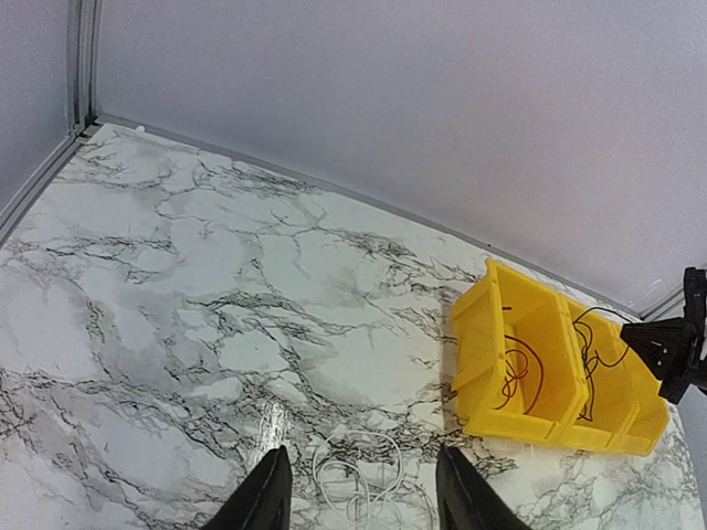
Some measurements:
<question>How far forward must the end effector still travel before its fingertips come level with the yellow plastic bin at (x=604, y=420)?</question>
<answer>207 mm</answer>
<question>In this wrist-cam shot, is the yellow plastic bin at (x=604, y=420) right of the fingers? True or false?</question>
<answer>true</answer>
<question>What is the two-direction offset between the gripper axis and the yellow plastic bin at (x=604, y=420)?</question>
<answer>right: 312 mm, down: 244 mm</answer>
